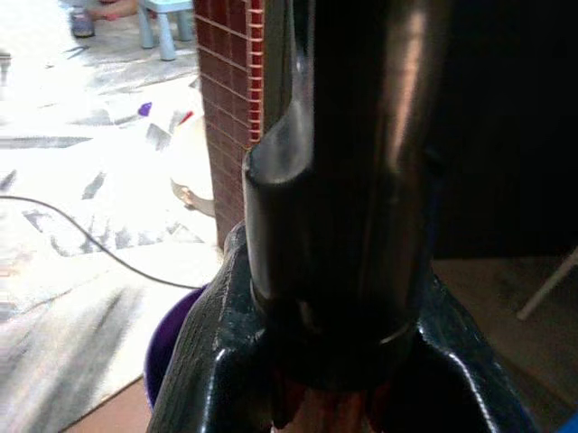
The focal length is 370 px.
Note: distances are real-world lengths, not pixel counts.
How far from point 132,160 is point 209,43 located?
81.3 centimetres

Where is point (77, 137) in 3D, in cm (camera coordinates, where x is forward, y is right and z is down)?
(140.0, -83.2, -29.3)

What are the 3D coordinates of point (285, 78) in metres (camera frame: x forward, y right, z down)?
(0.621, -0.011, -0.231)

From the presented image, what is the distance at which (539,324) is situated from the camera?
920 mm

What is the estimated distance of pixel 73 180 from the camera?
1.220 meters

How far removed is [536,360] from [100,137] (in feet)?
5.153

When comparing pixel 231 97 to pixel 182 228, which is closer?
pixel 231 97

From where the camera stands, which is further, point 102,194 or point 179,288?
point 102,194

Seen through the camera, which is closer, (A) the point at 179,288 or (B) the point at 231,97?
(B) the point at 231,97

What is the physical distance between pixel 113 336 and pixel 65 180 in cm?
64.7

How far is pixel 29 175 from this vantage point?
4.024 ft

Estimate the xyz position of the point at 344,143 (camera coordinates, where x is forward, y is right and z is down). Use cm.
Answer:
(5.7, 0.8, -1.1)

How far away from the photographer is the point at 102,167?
1279 millimetres

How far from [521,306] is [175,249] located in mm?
952

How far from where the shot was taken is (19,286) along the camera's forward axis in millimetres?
921

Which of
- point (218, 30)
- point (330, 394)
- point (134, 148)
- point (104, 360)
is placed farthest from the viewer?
point (134, 148)

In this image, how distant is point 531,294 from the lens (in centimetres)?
98.6

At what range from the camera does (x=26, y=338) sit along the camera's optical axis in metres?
0.828

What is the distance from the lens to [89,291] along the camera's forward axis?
0.921 metres

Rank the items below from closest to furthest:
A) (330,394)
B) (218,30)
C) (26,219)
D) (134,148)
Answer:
1. (330,394)
2. (218,30)
3. (26,219)
4. (134,148)

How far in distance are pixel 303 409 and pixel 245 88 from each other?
606 millimetres

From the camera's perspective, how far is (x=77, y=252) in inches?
39.72

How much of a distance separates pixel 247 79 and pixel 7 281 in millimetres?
836
